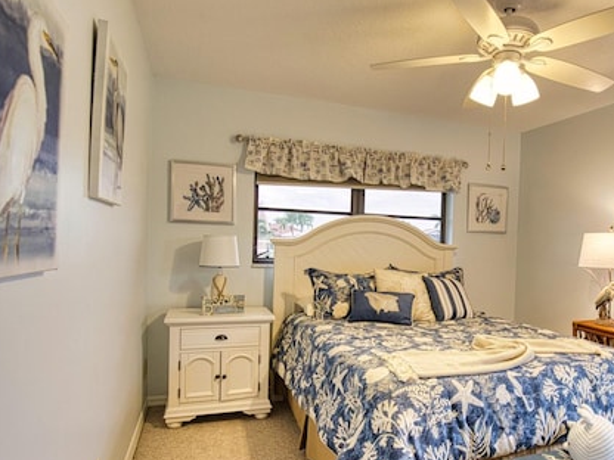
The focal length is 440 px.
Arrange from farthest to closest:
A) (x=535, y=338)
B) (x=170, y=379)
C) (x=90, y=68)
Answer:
(x=170, y=379) > (x=535, y=338) > (x=90, y=68)

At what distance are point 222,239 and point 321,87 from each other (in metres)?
1.40

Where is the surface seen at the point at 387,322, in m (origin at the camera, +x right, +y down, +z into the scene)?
(0.57, 0.65, 2.97)

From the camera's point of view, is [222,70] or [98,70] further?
[222,70]

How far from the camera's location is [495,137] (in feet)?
14.1

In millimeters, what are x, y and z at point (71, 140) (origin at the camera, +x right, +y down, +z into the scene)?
(-693, -263, 1434)

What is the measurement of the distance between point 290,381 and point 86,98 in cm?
206

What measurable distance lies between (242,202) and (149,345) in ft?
4.31

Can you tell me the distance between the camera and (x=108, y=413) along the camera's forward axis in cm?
198

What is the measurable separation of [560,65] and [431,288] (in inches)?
69.5

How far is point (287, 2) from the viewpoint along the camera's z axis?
2292 millimetres

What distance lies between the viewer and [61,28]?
126 cm

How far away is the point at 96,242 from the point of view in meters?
1.80

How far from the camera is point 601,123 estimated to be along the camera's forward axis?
3448mm

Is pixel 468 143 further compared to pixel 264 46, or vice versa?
pixel 468 143

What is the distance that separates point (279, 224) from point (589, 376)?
2632 mm

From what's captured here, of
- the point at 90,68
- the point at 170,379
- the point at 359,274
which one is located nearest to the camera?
the point at 90,68

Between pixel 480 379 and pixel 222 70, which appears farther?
pixel 222 70

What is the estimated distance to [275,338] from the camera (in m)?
3.47

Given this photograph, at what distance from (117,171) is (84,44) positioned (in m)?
0.63

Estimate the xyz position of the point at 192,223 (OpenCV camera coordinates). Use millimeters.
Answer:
(-878, -43, 3604)

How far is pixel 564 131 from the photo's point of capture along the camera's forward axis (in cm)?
383

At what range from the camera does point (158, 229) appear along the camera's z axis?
11.6 feet
